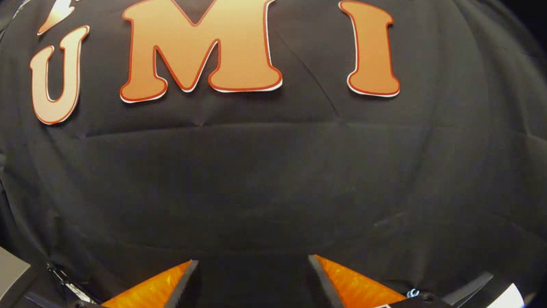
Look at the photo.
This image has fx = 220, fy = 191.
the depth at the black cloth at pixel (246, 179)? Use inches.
19.4 in
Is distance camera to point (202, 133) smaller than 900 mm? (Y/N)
Y
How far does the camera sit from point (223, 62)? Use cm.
41.9 cm
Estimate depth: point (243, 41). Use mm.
415 mm
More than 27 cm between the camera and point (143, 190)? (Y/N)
Y
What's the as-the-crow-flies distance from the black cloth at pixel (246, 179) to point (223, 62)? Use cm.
29.5 cm
